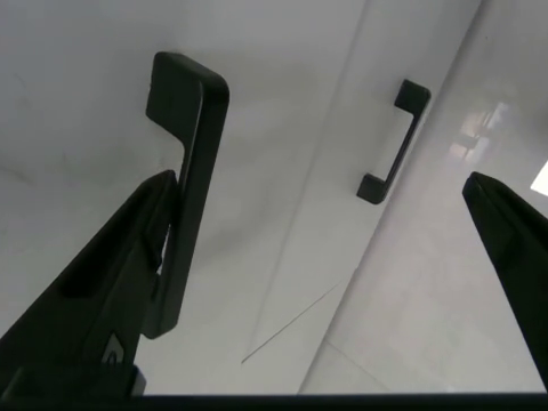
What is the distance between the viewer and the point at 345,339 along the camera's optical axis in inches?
23.34

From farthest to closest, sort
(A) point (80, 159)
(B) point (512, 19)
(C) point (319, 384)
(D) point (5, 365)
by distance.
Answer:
(C) point (319, 384) → (B) point (512, 19) → (A) point (80, 159) → (D) point (5, 365)

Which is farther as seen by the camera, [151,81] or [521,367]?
[521,367]

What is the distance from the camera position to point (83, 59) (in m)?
0.09

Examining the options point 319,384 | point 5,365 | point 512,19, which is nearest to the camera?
point 5,365

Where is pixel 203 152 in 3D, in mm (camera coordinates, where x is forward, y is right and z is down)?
(112, -20, -16)

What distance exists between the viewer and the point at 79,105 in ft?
0.32

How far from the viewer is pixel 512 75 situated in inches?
15.04

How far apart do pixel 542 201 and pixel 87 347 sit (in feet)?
1.51

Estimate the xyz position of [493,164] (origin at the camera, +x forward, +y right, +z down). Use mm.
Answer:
(412, 252, -46)

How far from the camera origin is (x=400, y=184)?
1.572 ft

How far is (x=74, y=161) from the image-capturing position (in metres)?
0.10

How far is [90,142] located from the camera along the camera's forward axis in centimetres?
10.4

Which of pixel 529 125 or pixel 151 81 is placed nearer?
pixel 151 81

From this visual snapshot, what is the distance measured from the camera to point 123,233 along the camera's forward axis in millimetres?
97

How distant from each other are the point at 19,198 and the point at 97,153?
0.071 ft

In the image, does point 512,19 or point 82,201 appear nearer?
point 82,201

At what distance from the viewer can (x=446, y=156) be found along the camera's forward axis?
0.44 m

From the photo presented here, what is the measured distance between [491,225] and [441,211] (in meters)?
0.38

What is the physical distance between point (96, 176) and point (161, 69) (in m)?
0.04

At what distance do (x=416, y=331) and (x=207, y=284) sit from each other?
0.41 metres

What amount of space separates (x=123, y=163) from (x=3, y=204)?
3.2 cm

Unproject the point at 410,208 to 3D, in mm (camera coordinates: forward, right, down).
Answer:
(479, 179, 4)
